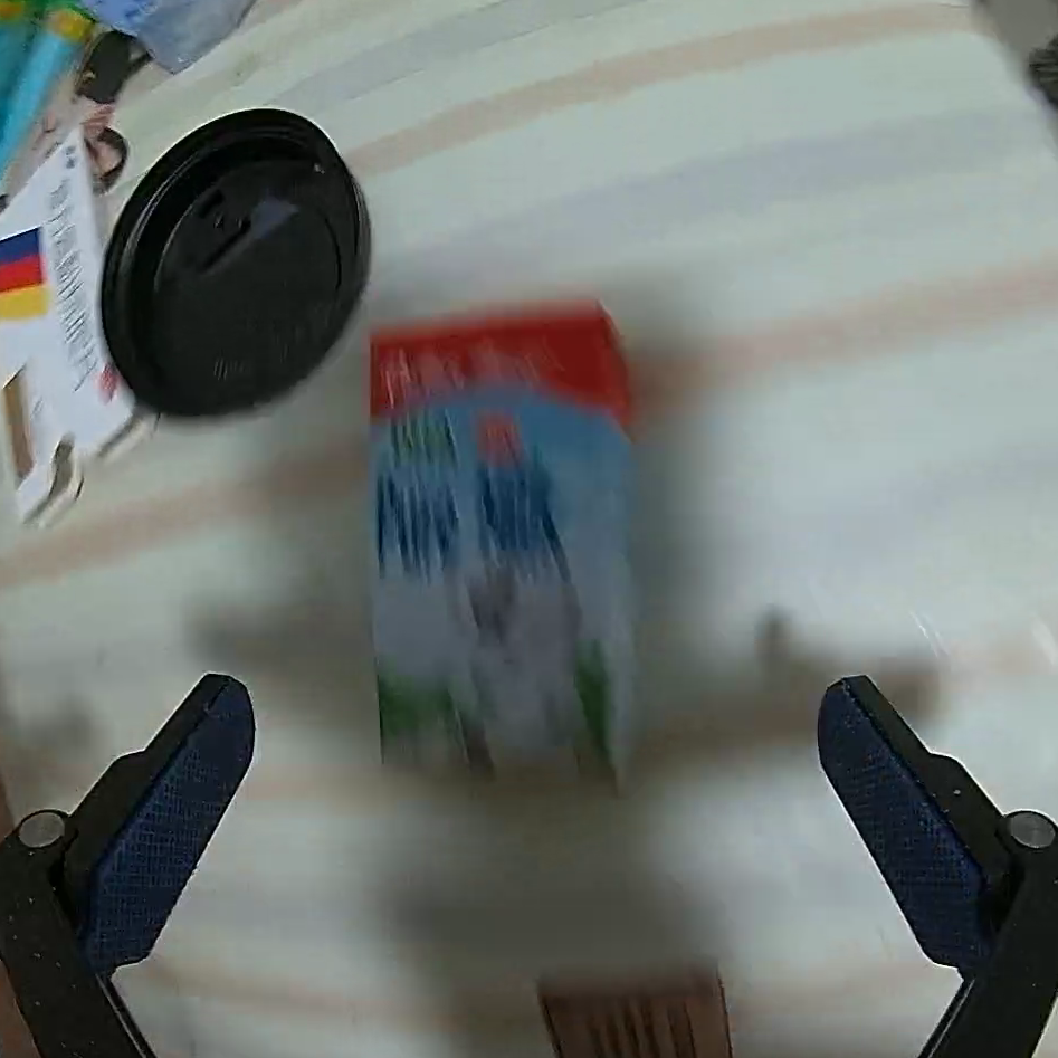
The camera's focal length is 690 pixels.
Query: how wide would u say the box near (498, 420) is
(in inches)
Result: 2.0 in
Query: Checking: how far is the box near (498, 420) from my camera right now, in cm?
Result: 13.4 cm
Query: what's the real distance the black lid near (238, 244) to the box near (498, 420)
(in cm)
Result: 11.9 cm
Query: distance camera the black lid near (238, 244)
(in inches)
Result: 7.5 in
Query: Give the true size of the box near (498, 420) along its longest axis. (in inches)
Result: 3.6 in
